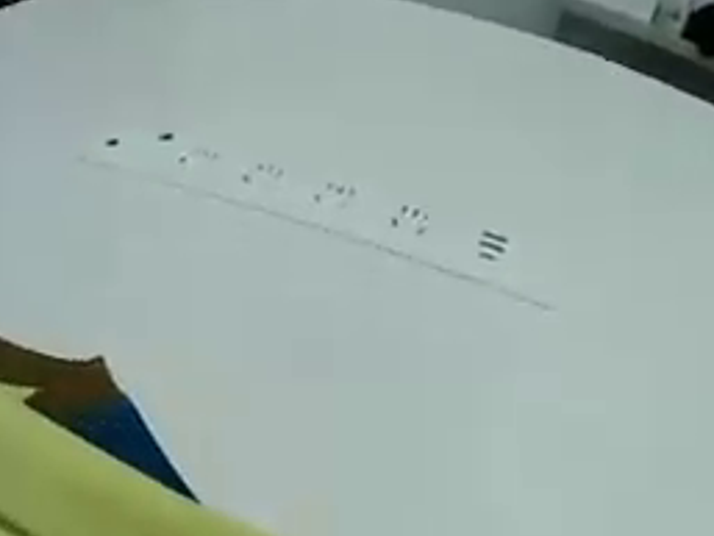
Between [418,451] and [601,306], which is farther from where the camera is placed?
[601,306]

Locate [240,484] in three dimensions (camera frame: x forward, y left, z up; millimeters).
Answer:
(166, 36, -64)

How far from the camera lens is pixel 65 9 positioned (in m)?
0.621

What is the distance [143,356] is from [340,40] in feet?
1.469

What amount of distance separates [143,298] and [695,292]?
0.934ft

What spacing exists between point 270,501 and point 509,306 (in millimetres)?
140

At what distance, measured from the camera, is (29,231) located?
0.832ft

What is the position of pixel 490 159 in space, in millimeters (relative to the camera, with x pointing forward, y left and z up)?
(374, -86, 72)

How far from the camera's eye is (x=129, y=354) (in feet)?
0.661

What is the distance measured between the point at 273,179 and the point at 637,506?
0.778 ft

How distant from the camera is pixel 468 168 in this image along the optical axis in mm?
359

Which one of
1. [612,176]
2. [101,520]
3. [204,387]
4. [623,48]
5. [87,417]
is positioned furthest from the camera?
[623,48]

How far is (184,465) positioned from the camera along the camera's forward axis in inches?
6.61

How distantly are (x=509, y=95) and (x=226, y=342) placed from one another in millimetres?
385

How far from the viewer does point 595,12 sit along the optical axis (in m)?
1.529

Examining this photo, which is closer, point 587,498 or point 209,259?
point 587,498

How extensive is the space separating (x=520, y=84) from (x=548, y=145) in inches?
5.79

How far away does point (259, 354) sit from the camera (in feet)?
0.691

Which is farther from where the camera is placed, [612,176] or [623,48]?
[623,48]

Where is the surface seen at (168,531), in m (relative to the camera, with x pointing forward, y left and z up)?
(0.127, 0.047, -0.063)

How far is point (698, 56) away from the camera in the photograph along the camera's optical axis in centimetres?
147.9

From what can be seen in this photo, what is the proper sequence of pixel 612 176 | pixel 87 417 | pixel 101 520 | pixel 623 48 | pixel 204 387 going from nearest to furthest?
pixel 101 520 < pixel 87 417 < pixel 204 387 < pixel 612 176 < pixel 623 48

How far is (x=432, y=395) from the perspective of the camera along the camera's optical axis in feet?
0.674
